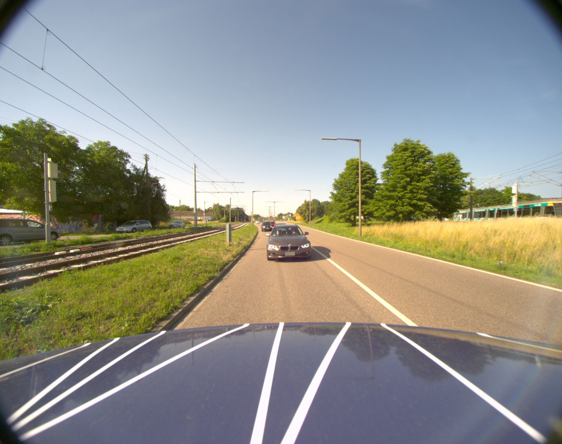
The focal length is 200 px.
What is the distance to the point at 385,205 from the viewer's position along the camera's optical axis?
25.5m

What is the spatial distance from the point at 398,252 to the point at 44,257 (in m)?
16.1

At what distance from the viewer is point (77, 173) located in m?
26.2

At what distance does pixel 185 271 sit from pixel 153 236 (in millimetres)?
15287

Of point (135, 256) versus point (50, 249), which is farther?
point (50, 249)

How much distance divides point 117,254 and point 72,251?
3320 mm

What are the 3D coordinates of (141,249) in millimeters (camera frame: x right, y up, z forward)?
(-7158, -1289, 10066)

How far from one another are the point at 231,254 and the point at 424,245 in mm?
10223

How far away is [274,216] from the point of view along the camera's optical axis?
252 feet

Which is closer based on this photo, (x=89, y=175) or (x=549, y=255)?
(x=549, y=255)

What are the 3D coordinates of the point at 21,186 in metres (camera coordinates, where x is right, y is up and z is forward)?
(-25.56, 3.69, 19.32)

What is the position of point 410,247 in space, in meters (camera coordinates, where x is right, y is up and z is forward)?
(7.06, -1.28, 10.86)

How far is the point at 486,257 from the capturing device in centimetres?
737

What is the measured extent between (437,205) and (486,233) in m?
18.4

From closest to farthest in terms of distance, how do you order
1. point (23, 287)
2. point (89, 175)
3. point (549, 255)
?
point (23, 287), point (549, 255), point (89, 175)

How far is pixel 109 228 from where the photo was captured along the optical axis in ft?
87.5

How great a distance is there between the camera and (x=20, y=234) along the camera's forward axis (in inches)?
486

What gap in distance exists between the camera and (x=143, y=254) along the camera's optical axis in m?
9.28

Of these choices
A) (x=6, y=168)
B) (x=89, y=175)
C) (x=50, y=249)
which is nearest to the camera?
(x=50, y=249)

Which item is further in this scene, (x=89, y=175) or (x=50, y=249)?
(x=89, y=175)

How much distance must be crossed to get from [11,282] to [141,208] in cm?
2931

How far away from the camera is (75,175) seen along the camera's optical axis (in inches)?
992

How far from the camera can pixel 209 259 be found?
7420mm
